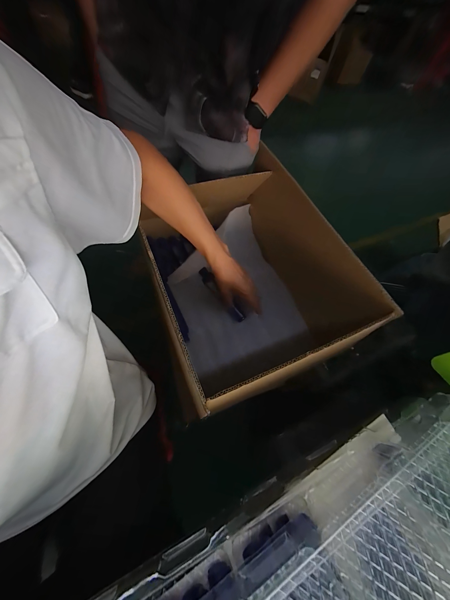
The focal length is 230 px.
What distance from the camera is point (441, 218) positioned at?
111.6 cm

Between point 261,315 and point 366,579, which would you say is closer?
point 366,579

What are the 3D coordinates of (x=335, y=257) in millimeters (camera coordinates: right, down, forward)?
(238, -93, 496)

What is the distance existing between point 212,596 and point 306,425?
69.6 centimetres

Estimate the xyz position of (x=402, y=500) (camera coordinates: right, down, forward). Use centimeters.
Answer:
(18.4, 20.8, 23.8)

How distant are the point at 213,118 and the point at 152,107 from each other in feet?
0.51

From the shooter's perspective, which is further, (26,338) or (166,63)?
(166,63)

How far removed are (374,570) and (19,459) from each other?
1.277 ft

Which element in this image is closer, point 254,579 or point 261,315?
point 254,579

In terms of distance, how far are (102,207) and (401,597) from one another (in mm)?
468

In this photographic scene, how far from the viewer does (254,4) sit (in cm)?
43.5

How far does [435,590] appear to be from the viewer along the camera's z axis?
206 mm

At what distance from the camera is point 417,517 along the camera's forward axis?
0.23 meters

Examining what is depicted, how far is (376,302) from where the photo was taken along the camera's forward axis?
0.42 m

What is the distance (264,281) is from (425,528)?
53.5 centimetres

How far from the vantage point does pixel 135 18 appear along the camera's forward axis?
44.0 cm

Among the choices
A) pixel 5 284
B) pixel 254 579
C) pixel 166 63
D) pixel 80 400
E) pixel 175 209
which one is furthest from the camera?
pixel 166 63

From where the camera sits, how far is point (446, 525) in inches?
9.02

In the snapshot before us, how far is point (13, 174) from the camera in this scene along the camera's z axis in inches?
5.94

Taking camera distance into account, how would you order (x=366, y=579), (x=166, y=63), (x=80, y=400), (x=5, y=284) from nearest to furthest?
(x=5, y=284)
(x=366, y=579)
(x=80, y=400)
(x=166, y=63)

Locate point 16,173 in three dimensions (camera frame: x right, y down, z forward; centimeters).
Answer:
(-13.8, -8.4, 15.2)

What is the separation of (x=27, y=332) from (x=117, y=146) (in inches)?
9.41

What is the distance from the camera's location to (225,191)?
594 mm
